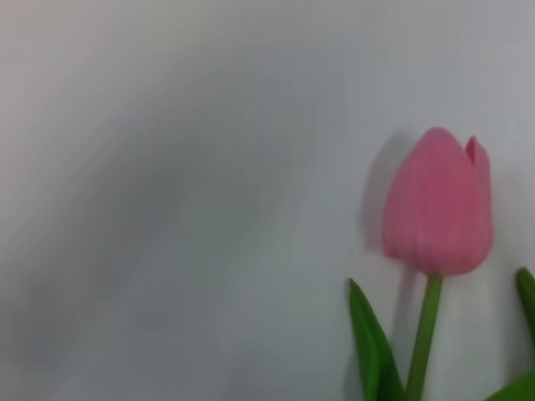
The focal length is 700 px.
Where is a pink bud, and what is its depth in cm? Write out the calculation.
Pixel: (437, 212)
Edges: (437, 128), (437, 273)
Span in pixels = 273 − 128 = 145 px
Actual span ≈ 4.7 cm
Distance from the camera = focal length × actual span / span in pixels = 700 × 4.7 / 145 = 22.7 cm
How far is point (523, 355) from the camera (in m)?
0.236
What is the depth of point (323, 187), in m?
0.244
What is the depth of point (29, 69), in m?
0.243
